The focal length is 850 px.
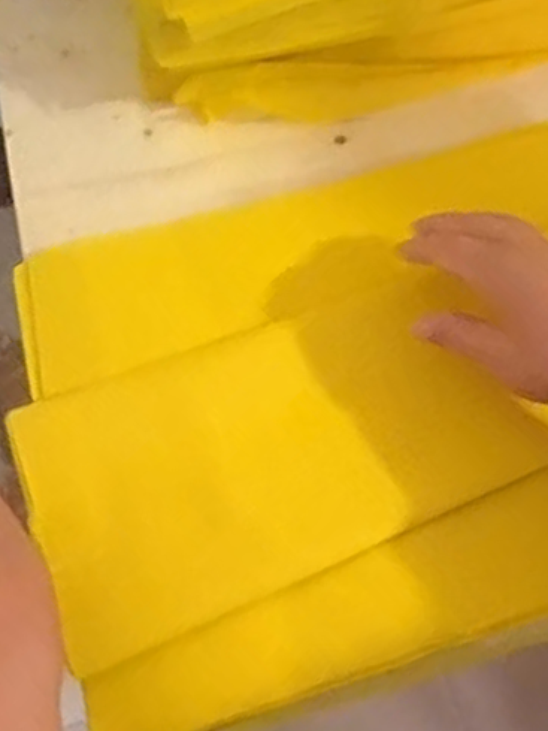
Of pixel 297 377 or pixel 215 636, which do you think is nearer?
pixel 215 636

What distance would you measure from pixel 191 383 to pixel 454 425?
0.135 m

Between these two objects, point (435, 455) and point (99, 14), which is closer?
point (435, 455)

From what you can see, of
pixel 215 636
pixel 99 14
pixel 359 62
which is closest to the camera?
pixel 215 636

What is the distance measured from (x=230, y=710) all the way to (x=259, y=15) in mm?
377

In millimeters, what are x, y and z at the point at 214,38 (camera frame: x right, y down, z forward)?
(-36, -198, 498)

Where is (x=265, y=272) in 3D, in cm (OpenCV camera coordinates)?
(-0.5, -5.4, 48.5)

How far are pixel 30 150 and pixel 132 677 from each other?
340mm

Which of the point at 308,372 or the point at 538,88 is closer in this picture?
the point at 308,372

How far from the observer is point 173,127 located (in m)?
0.571

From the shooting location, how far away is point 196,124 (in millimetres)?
571

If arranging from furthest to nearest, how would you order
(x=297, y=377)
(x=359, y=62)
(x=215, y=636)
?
(x=359, y=62), (x=297, y=377), (x=215, y=636)

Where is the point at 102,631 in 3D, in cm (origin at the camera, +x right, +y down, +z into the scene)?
(-7.5, 11.5, 39.3)

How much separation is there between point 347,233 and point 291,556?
188mm

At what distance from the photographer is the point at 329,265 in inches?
19.03

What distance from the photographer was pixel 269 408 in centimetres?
43.3

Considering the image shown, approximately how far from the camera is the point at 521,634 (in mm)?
404

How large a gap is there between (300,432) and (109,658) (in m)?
0.132

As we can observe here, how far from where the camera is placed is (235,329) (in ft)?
1.525

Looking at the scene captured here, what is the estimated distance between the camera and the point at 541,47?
0.594 m

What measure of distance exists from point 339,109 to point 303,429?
27.1 centimetres

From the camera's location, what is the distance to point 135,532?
0.409m

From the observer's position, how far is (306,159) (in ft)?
1.843
